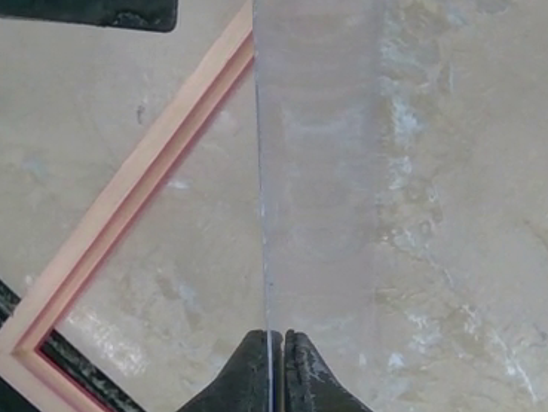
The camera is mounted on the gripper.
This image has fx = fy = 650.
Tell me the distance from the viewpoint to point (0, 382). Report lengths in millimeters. 411mm
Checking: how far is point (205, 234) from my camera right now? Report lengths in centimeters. 40.4cm
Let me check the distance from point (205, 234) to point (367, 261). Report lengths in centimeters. 10.1cm
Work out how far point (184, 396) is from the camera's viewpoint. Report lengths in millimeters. 393mm
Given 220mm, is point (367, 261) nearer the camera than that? no
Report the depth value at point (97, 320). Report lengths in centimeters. 40.6cm
